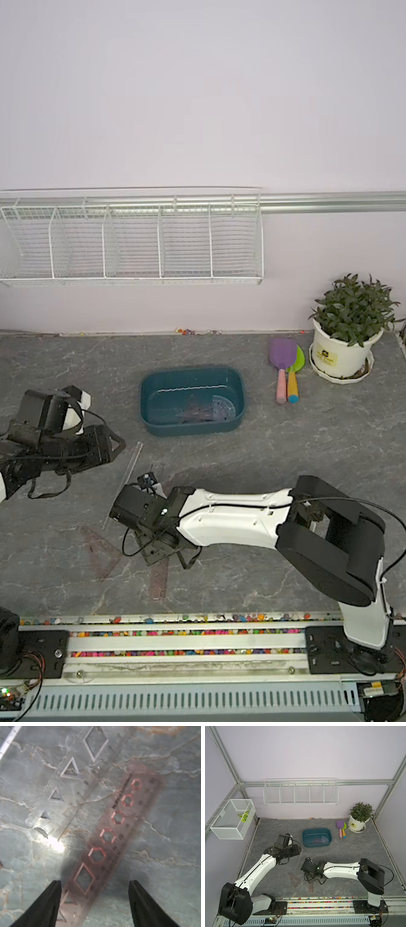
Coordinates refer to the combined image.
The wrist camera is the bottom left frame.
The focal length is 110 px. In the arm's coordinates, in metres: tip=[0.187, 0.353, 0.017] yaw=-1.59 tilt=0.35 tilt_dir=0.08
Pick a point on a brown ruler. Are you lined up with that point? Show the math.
Brown ruler: pixel (127, 830)
Spot straight below the gripper: (94, 883)
Gap right in the image ≈ 0.027 m
Gap up in the image ≈ 0.046 m
Image right, in the arm's axes = (cos(yaw), sin(yaw)) = (cos(-1.59), sin(-1.59)) = (-0.019, -1.000)
Image up, in the arm's axes = (-sin(yaw), cos(yaw)) = (1.000, -0.019)
Move = gap right * image right + gap up * image up = 0.027 * (-0.019, -1.000) + 0.046 * (1.000, -0.019) = (0.045, -0.028) m
Goal = tip + move = (0.187, 0.353) + (0.045, -0.028) = (0.232, 0.325) m
Length of the move = sqrt(0.045^2 + (-0.028)^2) = 0.053 m
Lined up (within 0.02 m)? 0.053 >= 0.02, so no
